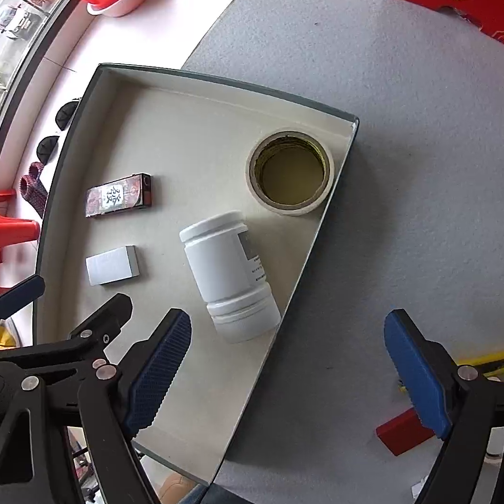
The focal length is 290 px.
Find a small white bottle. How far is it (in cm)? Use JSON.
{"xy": [224, 261], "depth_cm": 15.0}
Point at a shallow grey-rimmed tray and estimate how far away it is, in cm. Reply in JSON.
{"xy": [184, 128], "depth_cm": 19.1}
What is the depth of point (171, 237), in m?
0.19
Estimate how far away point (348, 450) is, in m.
0.18
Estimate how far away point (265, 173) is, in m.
0.18
